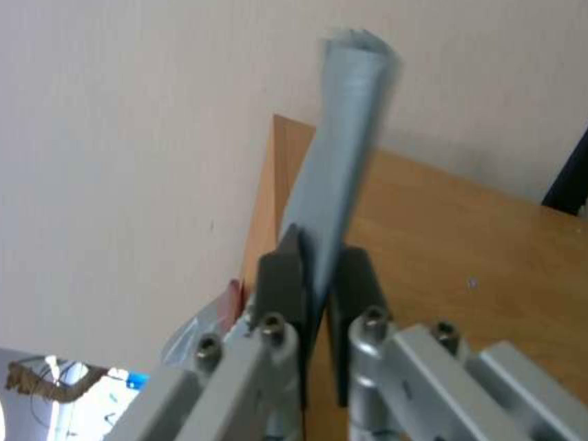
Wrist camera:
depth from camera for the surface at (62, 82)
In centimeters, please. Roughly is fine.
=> It's roughly 37 cm from the lens.
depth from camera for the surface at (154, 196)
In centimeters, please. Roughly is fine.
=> It's roughly 43 cm from the lens.
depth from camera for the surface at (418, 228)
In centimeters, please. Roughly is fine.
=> It's roughly 29 cm from the lens.
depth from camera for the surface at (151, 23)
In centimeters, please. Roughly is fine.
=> It's roughly 35 cm from the lens.
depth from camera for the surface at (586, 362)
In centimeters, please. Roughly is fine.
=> It's roughly 24 cm from the lens.
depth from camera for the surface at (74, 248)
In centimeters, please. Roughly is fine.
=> It's roughly 46 cm from the lens.
